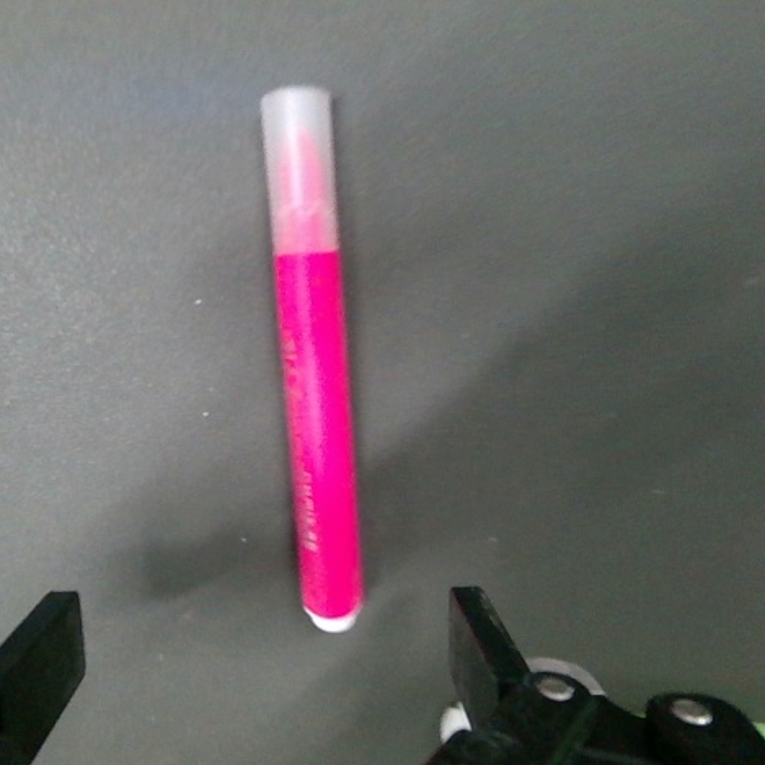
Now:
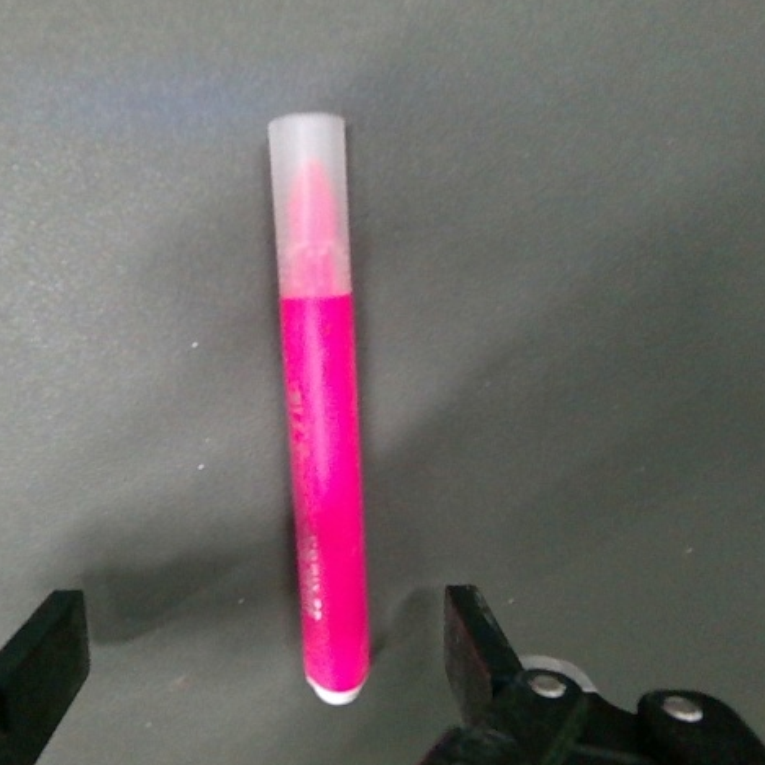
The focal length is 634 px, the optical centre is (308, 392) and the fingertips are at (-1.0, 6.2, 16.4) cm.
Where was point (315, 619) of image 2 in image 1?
[311, 550]
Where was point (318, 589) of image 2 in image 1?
[313, 523]
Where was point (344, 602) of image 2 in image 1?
[337, 535]
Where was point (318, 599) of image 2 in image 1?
[313, 532]
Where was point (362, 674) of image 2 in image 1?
[356, 604]
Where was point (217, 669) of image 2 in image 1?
[224, 608]
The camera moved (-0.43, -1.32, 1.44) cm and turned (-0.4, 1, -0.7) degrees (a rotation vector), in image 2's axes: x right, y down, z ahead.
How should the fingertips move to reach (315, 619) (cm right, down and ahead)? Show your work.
In image 1: (311, 550)
Lens distortion: small
Corrected for the turn = (311, 550) rotated by (0.4, -1, 0.7) degrees = (298, 545)
Disparity in y = 545 - 619 = -74 px
Pixels from centre = 545 - 392 = 153 px
Depth = (focal length × move down - pixels from centre × move ahead) / disparity = (634 × (-1.32) - 153 × 1.44) / (-74) = (-836.88 - 220.32) / (-74) = -1057.2 / (-74) = 14.3 cm
Right of the camera = (x - centre x) × depth / focal length = (315 - 308) × 14.3 / 634 = 0.2 cm
Down from the camera = (y - centre y) × depth / focal length = (619 - 392) × 14.3 / 634 = 5.1 cm
From the fingertips = (right, down, depth) - fingertips = (0.2, 5.1, 14.3) - (-1.0, 6.2, 16.4) = (1.2, -1.1, -2.1) cm
Between the fingers? maybe
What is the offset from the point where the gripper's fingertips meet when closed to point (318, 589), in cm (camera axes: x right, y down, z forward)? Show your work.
In image 1: (313, 523)
Lens distortion: small
Corrected for the turn = (313, 523) rotated by (0.4, -1, 0.7) degrees = (300, 518)
Disparity in y = 518 - 589 = -71 px
Pixels from centre = 518 - 392 = 126 px
Depth = (focal length × move down - pixels from centre × move ahead) / disparity = (634 × (-1.32) - 126 × 1.44) / (-71) = (-836.88 - 181.44) / (-71) = -1018.32 / (-71) = 14.3 cm
Right of the camera = (x - centre x) × depth / focal length = (318 - 308) × 14.3 / 634 = 0.2 cm
Down from the camera = (y - centre y) × depth / focal length = (589 - 392) × 14.3 / 634 = 4.4 cm
From the fingertips = (right, down, depth) - fingertips = (0.2, 4.4, 14.3) - (-1.0, 6.2, 16.4) = (1.2, -1.8, -2.1) cm
Between the fingers? no
